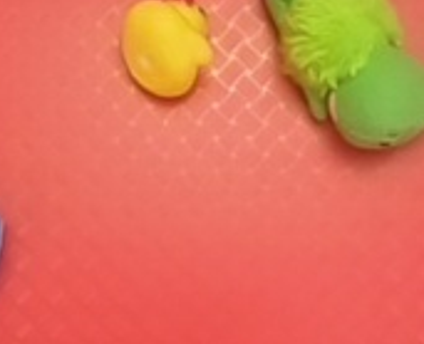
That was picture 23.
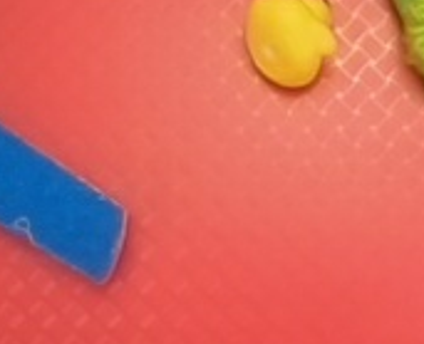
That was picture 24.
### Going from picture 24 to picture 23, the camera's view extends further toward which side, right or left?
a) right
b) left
a

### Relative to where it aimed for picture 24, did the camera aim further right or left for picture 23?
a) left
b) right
b

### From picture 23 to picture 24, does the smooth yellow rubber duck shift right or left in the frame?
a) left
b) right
b

